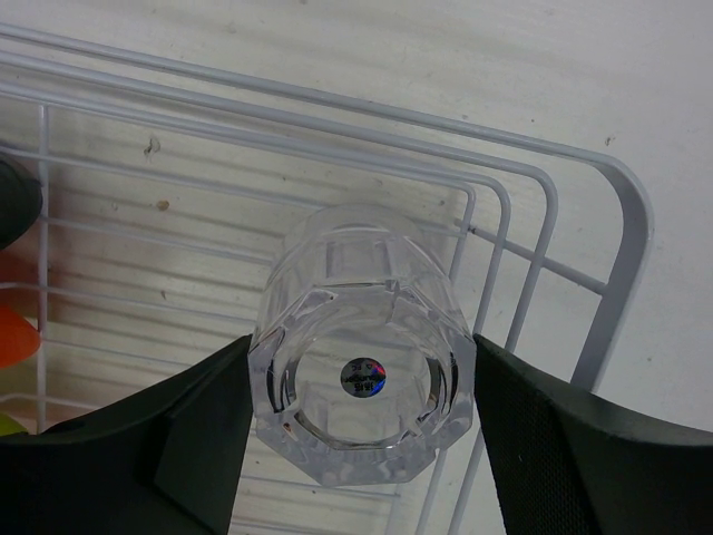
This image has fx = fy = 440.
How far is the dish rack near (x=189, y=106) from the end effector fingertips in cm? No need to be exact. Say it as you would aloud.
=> fourteen centimetres
